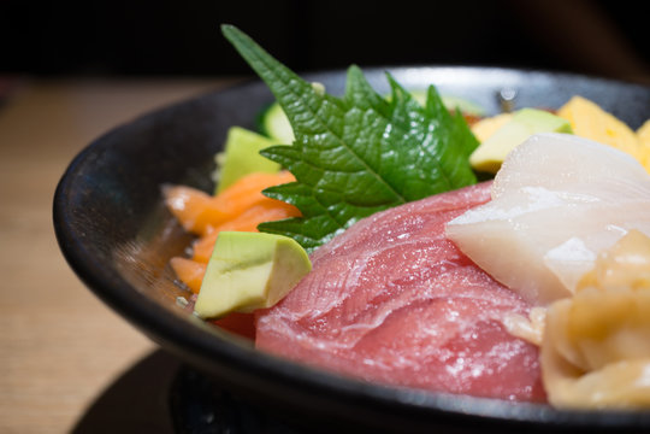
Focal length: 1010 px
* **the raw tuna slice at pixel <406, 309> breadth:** 37 millimetres
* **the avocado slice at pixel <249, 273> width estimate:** 17 millimetres
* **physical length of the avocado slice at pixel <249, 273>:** 24 millimetres
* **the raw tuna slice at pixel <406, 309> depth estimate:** 197 millimetres
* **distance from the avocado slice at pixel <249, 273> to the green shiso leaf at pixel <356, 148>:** 59 millimetres
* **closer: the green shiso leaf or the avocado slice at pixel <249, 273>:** the avocado slice
